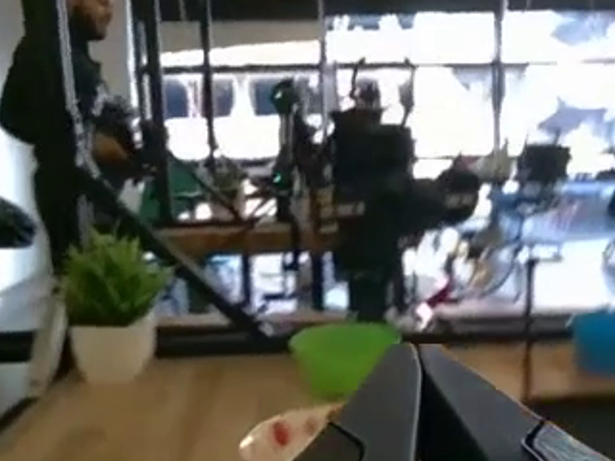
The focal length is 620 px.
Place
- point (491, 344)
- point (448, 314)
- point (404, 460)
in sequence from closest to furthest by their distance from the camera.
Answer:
point (404, 460) < point (491, 344) < point (448, 314)

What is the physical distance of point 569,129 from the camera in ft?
12.964

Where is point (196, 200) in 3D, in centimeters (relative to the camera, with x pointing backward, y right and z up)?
(-210.1, -35.3, 9.4)

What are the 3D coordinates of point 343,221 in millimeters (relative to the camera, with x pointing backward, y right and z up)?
(-649, 38, 8)

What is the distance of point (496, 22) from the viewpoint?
3.979 meters

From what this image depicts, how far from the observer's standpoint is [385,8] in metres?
4.104

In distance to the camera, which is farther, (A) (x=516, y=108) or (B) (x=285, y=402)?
(A) (x=516, y=108)

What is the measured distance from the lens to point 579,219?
3.966 metres

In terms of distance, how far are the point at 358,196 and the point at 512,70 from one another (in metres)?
3.720

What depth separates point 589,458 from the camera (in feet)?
0.205

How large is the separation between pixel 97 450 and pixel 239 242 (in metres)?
1.235

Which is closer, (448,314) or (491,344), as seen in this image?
(491,344)

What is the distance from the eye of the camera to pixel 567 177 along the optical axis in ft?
13.008

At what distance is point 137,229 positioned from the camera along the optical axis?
30.27 inches

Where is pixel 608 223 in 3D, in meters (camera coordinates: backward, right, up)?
(-3.939, 1.976, 0.049)

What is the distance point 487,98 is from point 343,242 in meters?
3.654

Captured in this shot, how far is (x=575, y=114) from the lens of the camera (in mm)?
3933

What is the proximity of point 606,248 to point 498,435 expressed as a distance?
4.354m

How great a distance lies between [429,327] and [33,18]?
586mm

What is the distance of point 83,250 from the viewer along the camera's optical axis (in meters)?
0.758

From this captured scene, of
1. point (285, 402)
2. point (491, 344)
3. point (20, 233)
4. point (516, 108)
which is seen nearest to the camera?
point (285, 402)

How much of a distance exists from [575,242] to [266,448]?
3969mm

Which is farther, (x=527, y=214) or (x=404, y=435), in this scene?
(x=527, y=214)
